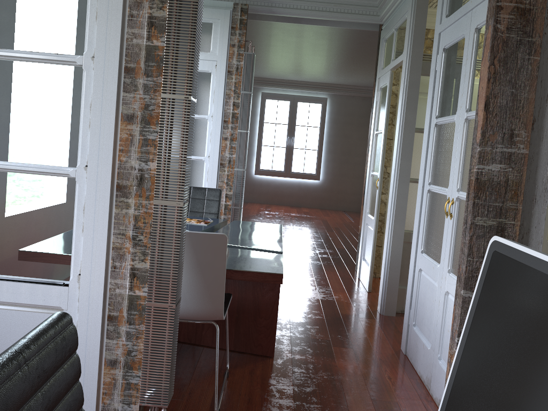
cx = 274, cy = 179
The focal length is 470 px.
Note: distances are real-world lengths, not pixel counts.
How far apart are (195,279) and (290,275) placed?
2.95 metres

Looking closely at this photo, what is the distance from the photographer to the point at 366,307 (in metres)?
4.22

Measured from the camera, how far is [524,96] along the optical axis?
168cm

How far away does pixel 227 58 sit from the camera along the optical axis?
16.0ft

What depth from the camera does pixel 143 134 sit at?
1.80 meters

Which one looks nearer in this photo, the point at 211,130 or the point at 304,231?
the point at 211,130

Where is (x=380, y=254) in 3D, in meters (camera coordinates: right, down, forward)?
(1.20, 0.84, 5.31)

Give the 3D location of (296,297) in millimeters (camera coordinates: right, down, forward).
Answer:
(207, 1083, 4319)

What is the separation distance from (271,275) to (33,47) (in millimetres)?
1558

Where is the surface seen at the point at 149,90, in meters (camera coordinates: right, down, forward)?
(-0.47, -0.33, 1.79)

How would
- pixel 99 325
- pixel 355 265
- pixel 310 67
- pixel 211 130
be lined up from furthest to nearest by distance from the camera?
pixel 310 67, pixel 355 265, pixel 211 130, pixel 99 325

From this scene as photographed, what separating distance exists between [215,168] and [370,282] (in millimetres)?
1937

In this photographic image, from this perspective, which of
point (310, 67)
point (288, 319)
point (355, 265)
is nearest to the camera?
point (288, 319)

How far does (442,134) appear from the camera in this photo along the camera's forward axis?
9.66 feet

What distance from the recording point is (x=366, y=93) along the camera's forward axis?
37.0ft

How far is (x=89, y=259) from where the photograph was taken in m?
1.84

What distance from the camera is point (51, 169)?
1832mm

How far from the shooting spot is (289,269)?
5.33m

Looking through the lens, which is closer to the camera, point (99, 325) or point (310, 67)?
point (99, 325)

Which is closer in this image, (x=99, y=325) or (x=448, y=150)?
(x=99, y=325)

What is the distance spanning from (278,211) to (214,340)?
23.7 ft

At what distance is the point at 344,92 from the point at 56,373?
1101 centimetres

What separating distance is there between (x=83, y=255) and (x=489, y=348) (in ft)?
5.15
